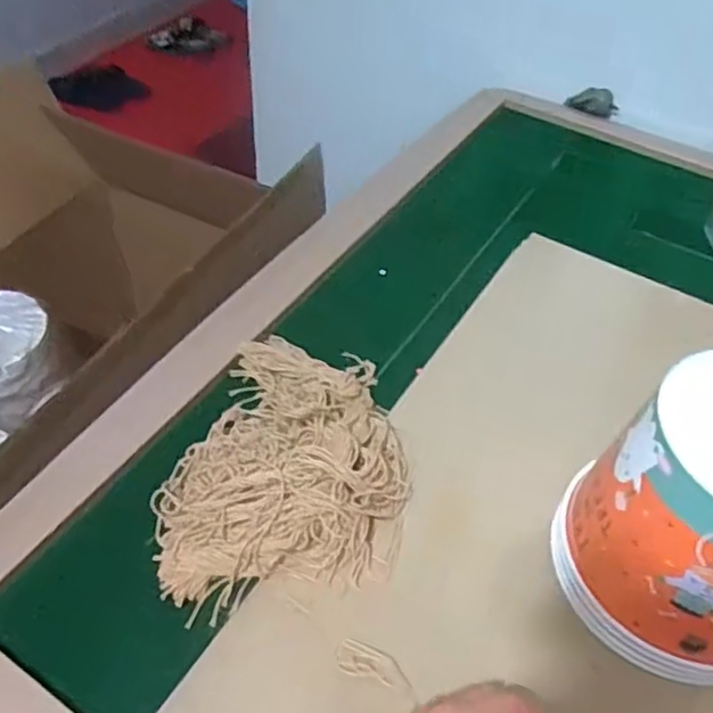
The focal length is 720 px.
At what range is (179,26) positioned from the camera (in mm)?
2470

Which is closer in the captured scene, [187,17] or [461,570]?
[461,570]

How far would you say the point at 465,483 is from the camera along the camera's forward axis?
0.555 m

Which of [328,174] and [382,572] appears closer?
[382,572]

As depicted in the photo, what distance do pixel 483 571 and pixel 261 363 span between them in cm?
24.8

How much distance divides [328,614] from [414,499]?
0.110 metres

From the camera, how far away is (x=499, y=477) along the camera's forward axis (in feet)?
1.853

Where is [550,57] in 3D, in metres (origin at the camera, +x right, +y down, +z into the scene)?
(0.323, -0.497, 1.190)

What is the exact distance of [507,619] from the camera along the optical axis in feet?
1.552

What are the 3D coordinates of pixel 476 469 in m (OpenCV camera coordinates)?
(0.095, 0.090, 0.568)

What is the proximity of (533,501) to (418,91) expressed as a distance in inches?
37.50

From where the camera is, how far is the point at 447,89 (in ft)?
4.238

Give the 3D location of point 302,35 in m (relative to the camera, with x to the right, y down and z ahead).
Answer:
(-0.091, -0.540, 1.204)

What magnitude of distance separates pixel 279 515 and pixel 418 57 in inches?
40.02

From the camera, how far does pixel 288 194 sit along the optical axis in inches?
37.99

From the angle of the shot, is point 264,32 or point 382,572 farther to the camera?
point 264,32

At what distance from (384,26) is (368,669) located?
1092 millimetres

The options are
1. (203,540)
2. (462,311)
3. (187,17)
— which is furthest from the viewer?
(187,17)

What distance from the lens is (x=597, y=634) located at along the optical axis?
46.3cm

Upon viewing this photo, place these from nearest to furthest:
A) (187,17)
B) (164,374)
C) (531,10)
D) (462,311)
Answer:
(164,374) → (462,311) → (531,10) → (187,17)

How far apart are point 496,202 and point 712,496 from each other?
514 mm

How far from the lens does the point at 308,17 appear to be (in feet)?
3.907

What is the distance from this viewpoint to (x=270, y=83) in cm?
122.9
